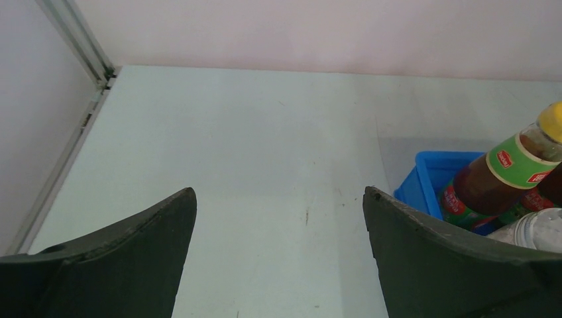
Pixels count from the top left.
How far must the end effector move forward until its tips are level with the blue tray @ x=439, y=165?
4.4 in

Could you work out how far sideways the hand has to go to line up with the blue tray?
6.8 in to the right

